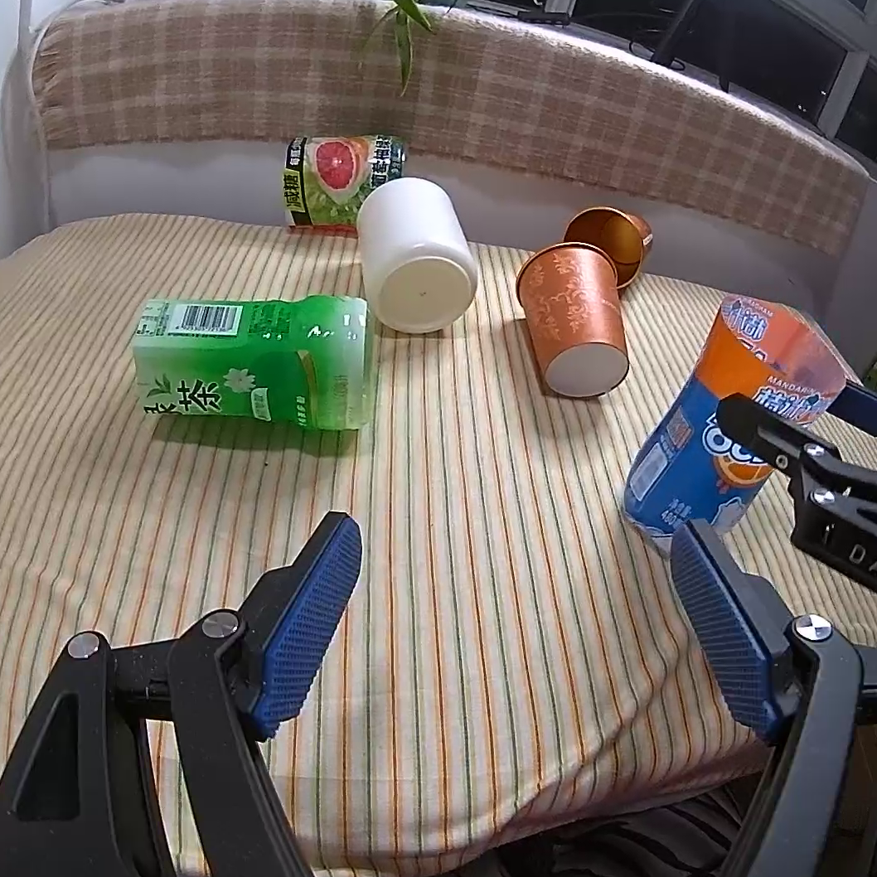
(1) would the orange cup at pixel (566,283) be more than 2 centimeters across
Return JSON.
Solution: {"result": true}
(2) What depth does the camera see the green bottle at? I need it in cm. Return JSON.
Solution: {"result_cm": 20.7}
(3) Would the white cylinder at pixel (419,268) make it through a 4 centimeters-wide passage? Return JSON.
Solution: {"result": false}
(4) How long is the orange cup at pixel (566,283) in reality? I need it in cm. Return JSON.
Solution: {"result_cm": 10.2}
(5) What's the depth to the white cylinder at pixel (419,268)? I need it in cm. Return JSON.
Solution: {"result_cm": 28.5}
